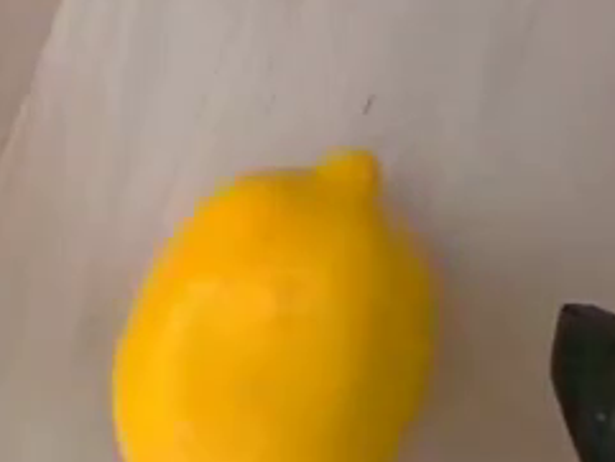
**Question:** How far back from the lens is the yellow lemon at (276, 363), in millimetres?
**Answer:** It's 123 millimetres away.

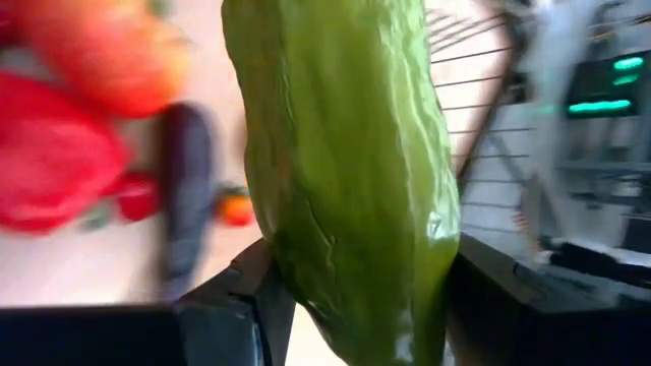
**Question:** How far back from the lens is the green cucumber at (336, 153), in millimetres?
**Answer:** It's 66 millimetres away.

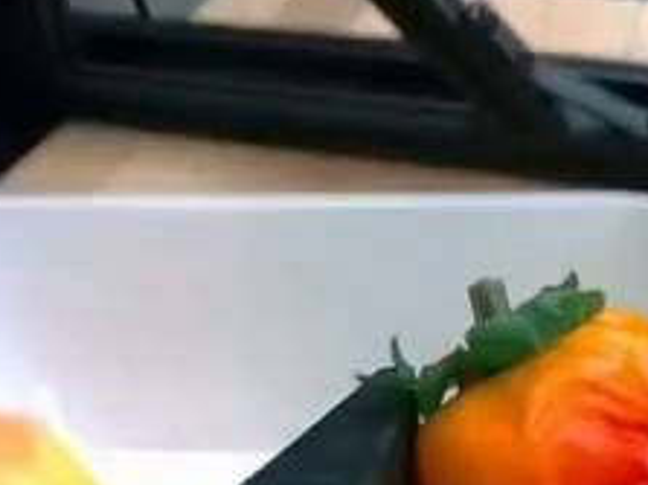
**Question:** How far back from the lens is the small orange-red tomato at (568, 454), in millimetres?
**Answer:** It's 85 millimetres away.

